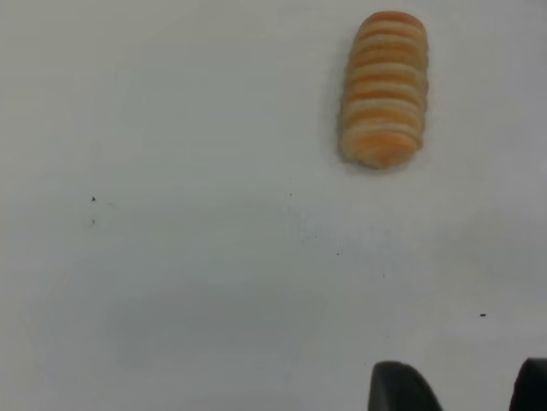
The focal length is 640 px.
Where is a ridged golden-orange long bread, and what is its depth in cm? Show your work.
Position in the image: (384, 88)
Edge pixels: (343, 85), (427, 94)
Span in the image = √((427 - 343)² + (94 - 85)²) = 84 px
Actual span ≈ 6.4 cm
Distance from the camera = focal length × actual span / span in the image = 640 × 6.4 / 84 = 48.8 cm
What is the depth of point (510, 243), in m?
0.478
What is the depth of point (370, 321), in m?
0.454
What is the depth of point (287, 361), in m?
0.443
